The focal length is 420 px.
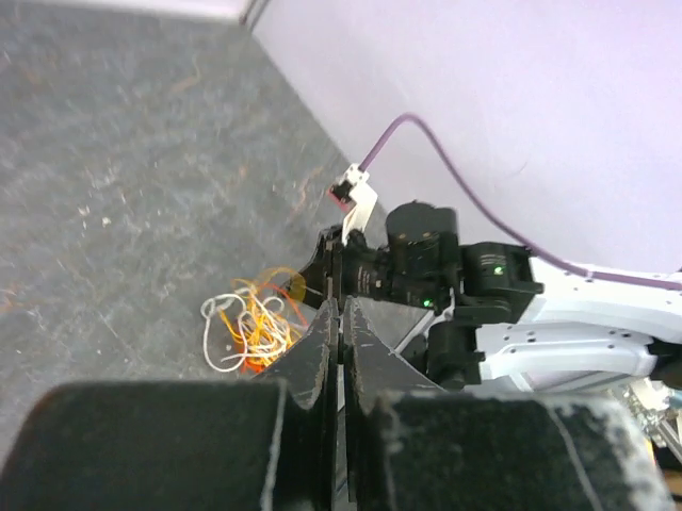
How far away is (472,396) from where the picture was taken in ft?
0.111

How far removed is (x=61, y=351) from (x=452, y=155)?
669 millimetres

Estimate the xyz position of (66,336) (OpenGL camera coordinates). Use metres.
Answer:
(-0.270, -0.077, -0.397)

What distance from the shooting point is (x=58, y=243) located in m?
0.433

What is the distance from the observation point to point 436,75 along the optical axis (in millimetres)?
748

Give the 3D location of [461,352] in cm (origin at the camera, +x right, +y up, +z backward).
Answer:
(14.5, -12.2, -52.9)

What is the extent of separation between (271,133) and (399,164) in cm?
25.9

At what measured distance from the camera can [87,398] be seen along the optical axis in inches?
1.30

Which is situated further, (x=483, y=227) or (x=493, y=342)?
(x=483, y=227)

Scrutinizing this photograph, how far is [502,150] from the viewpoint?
0.731 metres

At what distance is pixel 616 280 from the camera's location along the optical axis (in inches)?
16.65

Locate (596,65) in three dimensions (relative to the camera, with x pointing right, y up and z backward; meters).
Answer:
(0.372, 0.287, -0.619)

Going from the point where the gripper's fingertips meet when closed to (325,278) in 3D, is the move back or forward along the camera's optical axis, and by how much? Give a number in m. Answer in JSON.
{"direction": "forward", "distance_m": 0.326}

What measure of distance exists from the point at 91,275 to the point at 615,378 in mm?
839

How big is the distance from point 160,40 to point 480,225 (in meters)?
0.646

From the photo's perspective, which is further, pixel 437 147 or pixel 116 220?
pixel 437 147

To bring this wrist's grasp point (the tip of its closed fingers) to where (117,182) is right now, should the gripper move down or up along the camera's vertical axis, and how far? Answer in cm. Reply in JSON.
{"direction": "up", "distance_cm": 11.1}

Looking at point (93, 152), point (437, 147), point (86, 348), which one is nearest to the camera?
point (86, 348)

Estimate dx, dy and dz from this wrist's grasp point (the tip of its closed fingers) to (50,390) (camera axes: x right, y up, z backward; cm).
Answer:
(-26.3, -10.0, -22.1)

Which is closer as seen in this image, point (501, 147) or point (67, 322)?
point (67, 322)

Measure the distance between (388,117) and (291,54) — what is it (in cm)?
26.4

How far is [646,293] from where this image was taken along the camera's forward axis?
0.417m

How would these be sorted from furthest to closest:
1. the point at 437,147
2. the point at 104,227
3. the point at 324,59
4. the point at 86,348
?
1. the point at 324,59
2. the point at 437,147
3. the point at 104,227
4. the point at 86,348

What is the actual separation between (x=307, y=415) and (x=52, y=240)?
1.620ft

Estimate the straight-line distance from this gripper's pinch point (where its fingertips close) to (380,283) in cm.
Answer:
30.4

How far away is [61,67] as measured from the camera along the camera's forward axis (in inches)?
21.29

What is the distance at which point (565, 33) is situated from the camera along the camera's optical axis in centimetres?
62.6
